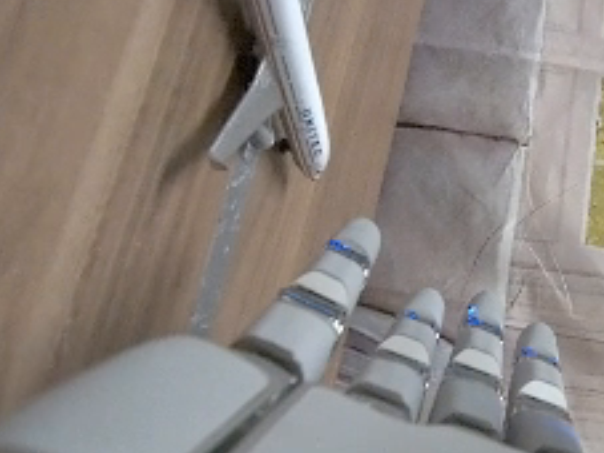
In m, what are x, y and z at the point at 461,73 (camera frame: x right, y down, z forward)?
(0.149, -0.134, 0.553)

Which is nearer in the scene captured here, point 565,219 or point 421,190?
point 565,219

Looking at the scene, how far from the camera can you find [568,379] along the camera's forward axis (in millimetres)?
472

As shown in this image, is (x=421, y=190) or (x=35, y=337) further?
(x=421, y=190)

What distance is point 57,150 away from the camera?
0.170 meters

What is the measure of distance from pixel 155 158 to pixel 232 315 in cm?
9.4

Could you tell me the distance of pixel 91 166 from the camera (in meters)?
0.182

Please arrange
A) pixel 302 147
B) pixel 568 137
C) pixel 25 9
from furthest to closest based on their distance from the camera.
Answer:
1. pixel 568 137
2. pixel 302 147
3. pixel 25 9

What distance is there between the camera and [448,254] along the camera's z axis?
518mm

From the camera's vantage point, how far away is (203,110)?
0.230m

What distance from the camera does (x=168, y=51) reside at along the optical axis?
0.207 meters

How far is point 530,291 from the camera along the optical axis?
19.32 inches

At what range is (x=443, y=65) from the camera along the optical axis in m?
0.561

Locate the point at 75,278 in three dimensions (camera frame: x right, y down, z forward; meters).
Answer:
(-0.055, 0.014, 0.184)

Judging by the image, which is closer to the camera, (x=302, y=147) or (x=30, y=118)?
(x=30, y=118)

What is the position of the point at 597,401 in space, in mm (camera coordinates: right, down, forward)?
(251, 140, 459)

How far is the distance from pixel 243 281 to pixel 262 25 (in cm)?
10.5

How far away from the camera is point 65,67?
16.8 cm

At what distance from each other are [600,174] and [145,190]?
42.4 cm

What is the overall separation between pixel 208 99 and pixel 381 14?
239 millimetres

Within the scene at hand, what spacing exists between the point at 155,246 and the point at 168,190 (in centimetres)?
1.7

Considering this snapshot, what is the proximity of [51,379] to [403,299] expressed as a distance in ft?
1.216

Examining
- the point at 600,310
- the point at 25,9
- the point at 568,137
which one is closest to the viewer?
the point at 25,9
